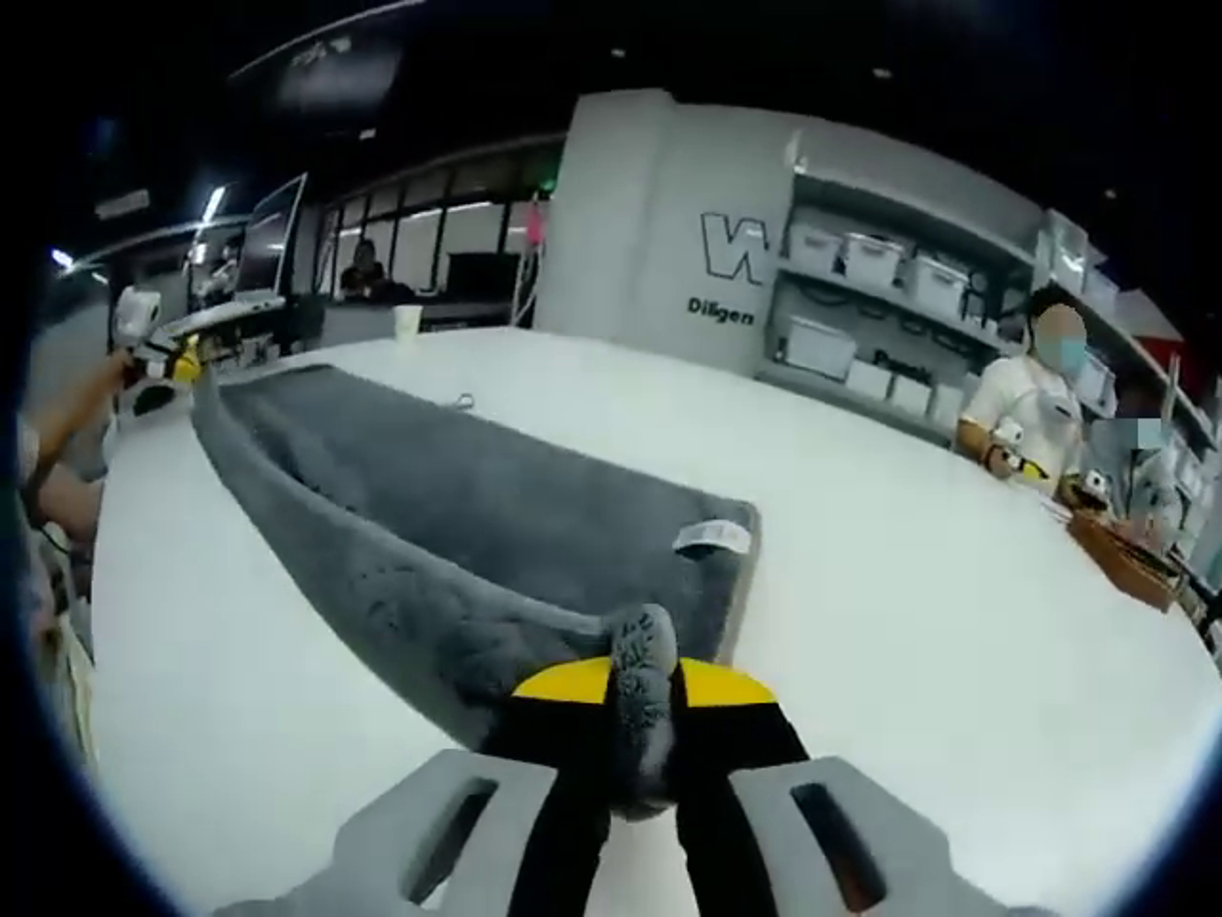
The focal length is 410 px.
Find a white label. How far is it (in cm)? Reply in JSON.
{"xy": [718, 533], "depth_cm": 25.7}
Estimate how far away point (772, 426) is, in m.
0.610
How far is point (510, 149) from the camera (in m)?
2.973
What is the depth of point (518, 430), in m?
0.406
